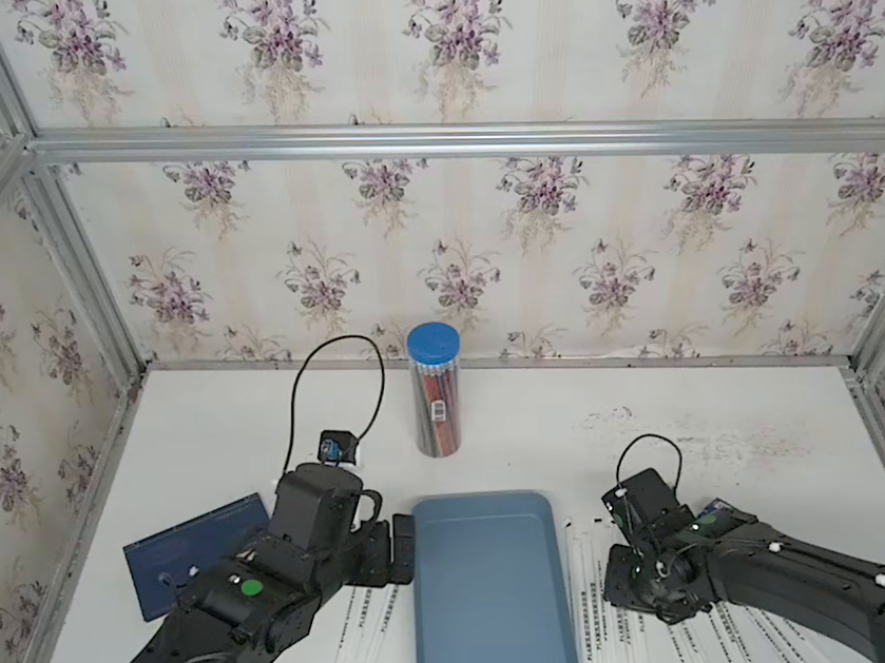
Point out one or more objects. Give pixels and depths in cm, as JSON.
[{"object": "pencil tube with blue lid", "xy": [435, 348], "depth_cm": 97.8}]
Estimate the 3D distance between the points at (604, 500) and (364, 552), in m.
0.250
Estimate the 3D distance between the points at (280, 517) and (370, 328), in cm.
66.6
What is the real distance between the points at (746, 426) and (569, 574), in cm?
38.6
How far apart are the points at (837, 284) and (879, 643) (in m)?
0.831
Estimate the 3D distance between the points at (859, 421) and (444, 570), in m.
0.681
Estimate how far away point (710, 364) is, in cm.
125.8
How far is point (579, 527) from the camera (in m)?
1.037
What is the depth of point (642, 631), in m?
0.940
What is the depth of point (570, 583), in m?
0.981
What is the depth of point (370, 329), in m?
1.228
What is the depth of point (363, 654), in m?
0.923
